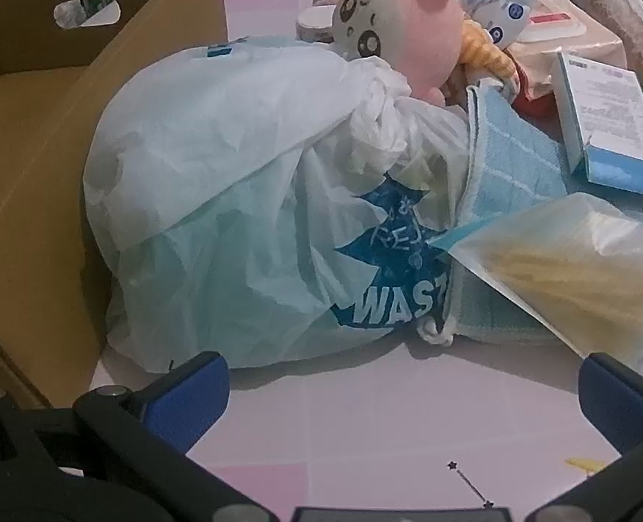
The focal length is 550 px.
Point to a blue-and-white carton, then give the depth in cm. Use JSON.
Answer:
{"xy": [615, 120], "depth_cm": 29.7}

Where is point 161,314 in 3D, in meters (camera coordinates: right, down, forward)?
(-0.065, 0.022, 0.211)

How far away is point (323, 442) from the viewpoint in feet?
0.768

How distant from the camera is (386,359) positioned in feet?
0.847

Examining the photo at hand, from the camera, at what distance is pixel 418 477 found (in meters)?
0.220

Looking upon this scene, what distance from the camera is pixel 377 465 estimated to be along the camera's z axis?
0.226 meters

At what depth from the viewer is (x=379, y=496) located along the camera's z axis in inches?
8.51

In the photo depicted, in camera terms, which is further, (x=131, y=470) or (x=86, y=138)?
(x=86, y=138)

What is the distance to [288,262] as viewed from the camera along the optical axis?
0.207 meters

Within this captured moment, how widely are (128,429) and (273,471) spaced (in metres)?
0.160

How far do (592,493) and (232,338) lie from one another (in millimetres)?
173

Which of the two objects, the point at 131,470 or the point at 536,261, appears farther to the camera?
the point at 536,261

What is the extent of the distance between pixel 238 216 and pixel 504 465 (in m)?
0.155

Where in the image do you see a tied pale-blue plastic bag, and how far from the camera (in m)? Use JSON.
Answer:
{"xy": [247, 206], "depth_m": 0.198}

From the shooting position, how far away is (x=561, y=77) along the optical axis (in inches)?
12.79

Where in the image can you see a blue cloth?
(511,158)

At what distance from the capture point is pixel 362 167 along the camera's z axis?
213mm

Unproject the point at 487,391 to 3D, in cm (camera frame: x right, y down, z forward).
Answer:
(7.7, 6.3, 24.3)

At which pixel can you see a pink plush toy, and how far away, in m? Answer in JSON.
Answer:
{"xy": [394, 23], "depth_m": 0.265}

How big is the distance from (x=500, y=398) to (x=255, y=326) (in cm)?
12.0
